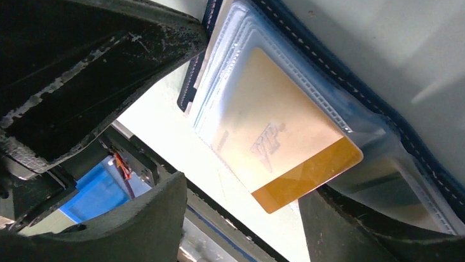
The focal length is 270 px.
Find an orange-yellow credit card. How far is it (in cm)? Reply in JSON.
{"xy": [284, 149], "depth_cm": 11.2}
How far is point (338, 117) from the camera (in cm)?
9.0
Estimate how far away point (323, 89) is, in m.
0.09
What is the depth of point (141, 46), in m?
0.10
